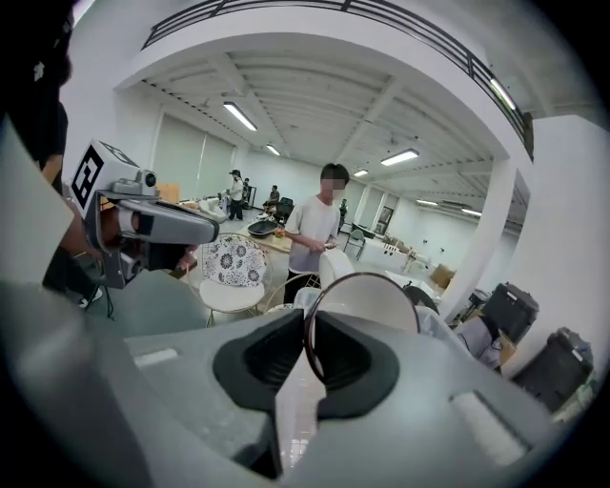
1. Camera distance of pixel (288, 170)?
about 5.15 m
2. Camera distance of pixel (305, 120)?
about 2.49 m
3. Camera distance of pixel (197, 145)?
about 3.12 m
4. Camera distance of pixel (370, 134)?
about 2.31 m
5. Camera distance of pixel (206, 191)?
about 4.22 m
